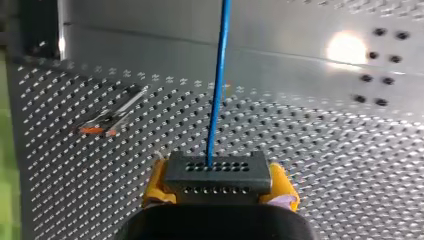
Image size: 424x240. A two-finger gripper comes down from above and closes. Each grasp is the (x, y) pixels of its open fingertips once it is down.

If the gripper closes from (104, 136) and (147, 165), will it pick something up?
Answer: No

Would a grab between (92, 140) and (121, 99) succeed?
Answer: Yes

